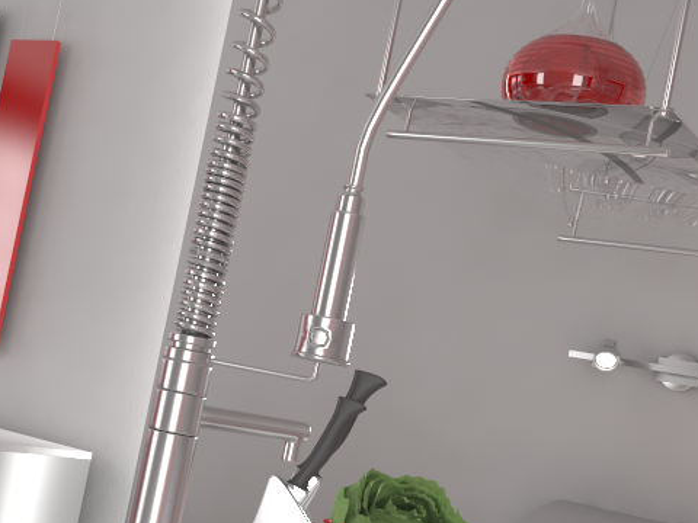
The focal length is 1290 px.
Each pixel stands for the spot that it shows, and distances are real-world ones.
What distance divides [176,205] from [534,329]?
1253 mm

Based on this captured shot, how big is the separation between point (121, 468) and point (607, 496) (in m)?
1.48

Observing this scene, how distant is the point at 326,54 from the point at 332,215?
244 centimetres

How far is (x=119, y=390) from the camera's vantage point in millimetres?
3721

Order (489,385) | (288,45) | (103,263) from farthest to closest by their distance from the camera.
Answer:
(103,263)
(288,45)
(489,385)

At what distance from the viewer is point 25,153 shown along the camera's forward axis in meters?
3.99

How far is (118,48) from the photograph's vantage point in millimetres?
3966

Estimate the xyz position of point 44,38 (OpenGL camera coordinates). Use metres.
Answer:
(-0.98, 0.72, -4.12)

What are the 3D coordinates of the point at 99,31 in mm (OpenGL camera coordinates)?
(-779, 721, -4014)

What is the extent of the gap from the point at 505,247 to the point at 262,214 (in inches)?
26.5

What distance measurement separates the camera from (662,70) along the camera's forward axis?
294cm

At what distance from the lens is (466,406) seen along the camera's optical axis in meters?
2.99

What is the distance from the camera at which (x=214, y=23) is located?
381 centimetres

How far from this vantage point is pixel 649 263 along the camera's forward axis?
2865 mm

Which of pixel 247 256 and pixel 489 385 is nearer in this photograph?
pixel 489 385

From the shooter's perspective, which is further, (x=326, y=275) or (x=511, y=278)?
(x=511, y=278)

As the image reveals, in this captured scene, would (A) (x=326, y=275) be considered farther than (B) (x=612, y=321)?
No

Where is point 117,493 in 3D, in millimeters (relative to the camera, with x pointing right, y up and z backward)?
(-668, -670, -3657)

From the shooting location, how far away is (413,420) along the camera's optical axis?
9.98ft

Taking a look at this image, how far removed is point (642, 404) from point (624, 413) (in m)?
0.04

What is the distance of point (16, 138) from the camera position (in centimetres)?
402

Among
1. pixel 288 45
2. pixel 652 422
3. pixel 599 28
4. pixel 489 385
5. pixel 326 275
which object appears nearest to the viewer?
pixel 326 275

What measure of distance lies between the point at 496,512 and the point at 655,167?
3.56 feet
